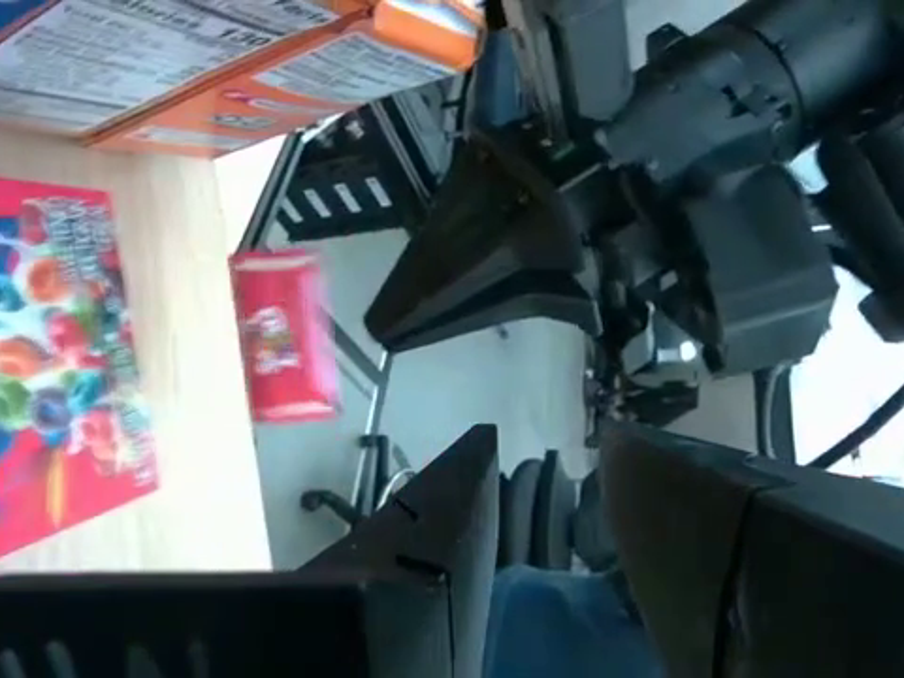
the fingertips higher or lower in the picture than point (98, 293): lower
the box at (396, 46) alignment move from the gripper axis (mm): left: 31 / up: 71
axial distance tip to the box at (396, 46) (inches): 1.9
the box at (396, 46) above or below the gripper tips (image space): above
